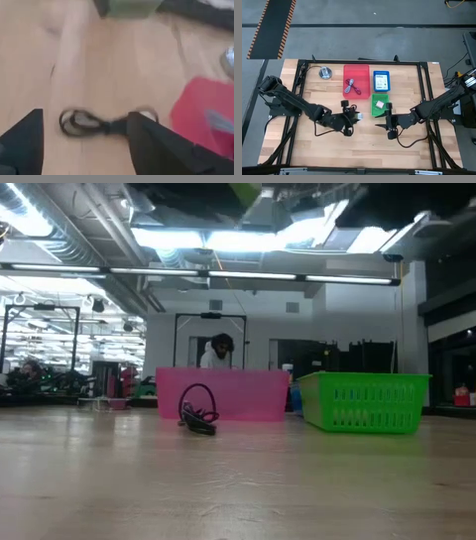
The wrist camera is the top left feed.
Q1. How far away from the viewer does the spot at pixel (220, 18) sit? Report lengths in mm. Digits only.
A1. 676

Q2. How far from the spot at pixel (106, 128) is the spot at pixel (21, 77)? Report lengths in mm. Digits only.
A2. 136

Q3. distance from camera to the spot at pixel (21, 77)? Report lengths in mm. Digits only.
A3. 336

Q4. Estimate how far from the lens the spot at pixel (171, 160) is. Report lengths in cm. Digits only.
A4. 7.8

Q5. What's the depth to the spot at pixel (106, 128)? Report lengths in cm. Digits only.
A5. 33.0

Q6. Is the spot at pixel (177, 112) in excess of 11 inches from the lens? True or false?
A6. True

